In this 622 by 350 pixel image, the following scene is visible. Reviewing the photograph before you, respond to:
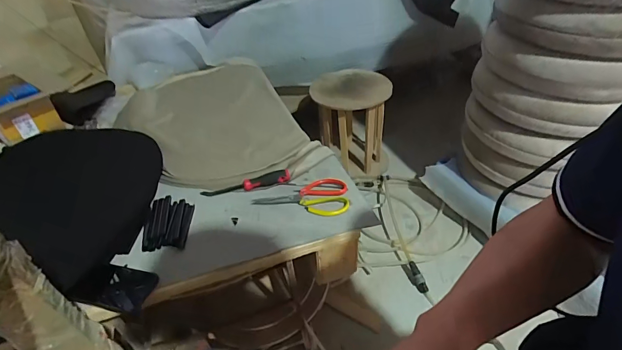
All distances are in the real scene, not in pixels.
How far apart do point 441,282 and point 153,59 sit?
1.330 meters

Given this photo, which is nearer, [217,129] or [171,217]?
[171,217]

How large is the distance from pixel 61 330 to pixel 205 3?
124.8 cm

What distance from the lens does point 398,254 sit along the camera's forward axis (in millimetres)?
1187

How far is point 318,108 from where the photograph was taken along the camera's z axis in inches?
54.74

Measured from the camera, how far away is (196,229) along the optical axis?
0.735 meters

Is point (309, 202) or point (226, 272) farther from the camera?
point (309, 202)

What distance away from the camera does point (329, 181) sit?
2.611ft

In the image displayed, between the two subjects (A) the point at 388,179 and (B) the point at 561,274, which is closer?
(B) the point at 561,274

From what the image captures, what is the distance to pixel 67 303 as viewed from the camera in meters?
0.498

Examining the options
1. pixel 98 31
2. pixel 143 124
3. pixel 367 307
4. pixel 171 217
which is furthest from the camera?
pixel 98 31

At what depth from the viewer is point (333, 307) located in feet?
3.589

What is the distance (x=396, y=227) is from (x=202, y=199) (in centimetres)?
76.2

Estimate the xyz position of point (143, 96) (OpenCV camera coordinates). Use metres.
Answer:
(-0.536, -0.251, 1.162)

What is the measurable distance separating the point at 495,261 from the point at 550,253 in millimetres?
53

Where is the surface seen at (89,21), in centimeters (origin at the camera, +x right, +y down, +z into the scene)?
(-110.0, -76.1, 180.0)

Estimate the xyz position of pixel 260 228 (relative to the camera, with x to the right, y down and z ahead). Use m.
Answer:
(-0.098, 0.105, 0.713)

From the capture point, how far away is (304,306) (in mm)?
950

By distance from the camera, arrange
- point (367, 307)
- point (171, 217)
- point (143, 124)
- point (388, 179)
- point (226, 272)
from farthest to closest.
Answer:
point (388, 179)
point (367, 307)
point (143, 124)
point (171, 217)
point (226, 272)

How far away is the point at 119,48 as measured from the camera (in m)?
1.324

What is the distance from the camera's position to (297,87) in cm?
157.0

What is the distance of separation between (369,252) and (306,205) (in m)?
0.541

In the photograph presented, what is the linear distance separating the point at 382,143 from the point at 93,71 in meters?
1.407
